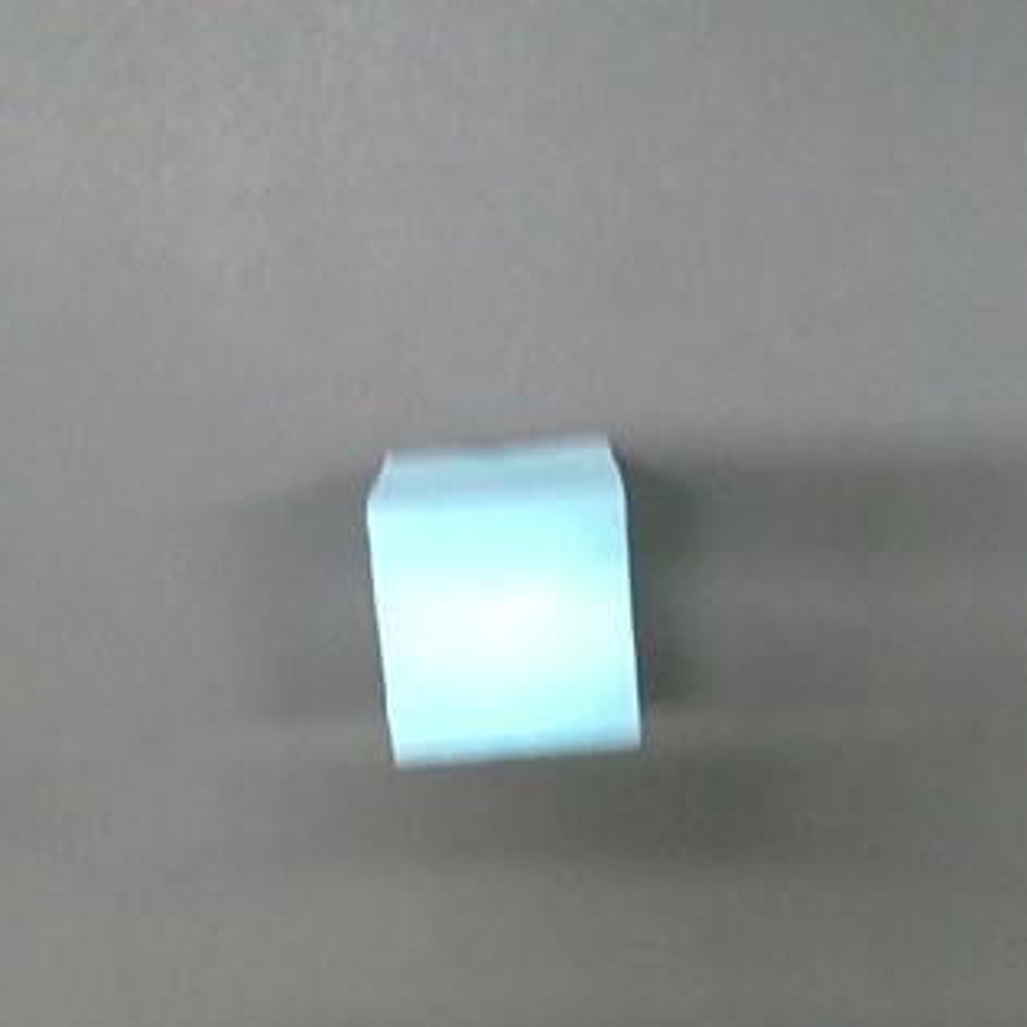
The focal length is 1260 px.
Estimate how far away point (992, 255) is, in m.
0.319
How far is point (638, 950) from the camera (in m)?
0.383
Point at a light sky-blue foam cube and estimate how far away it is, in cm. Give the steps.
Position in the image: (498, 544)
Edges: (377, 611), (630, 592)
Apparent size = sqrt((630 - 377)^2 + (611 - 592)^2) = 254 px
Physical size ≈ 5.6 cm
Depth = focal length * physical size / apparent size = 1260 * 5.6 / 254 = 27.8 cm
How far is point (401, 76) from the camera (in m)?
0.305
